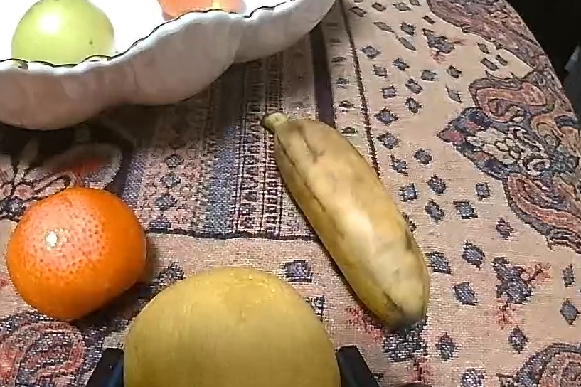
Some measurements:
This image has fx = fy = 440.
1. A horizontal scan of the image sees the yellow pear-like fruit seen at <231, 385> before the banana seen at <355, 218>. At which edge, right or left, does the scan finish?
right
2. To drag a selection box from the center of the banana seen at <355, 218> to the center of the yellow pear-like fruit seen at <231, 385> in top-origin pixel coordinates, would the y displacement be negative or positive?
positive
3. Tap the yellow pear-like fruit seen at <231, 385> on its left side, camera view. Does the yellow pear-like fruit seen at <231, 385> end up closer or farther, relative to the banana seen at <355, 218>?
closer
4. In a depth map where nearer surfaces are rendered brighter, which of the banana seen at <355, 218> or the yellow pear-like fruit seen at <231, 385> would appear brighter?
the yellow pear-like fruit
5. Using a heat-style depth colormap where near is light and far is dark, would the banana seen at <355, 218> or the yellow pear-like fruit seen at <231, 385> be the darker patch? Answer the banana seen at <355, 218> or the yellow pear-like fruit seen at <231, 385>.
the banana
